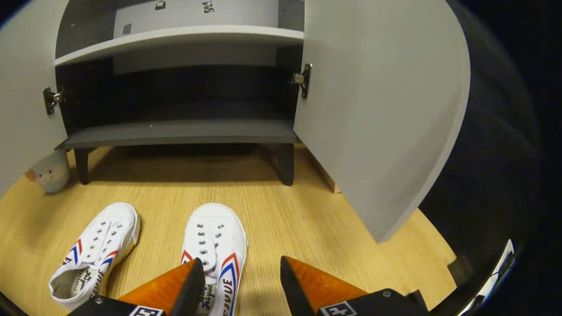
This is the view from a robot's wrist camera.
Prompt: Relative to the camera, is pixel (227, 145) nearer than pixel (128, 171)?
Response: no

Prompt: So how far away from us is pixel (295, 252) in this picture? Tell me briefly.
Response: Estimated at 25.8 centimetres.

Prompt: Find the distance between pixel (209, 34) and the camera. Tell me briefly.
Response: Pixel (209, 34) sits about 23.5 centimetres away.

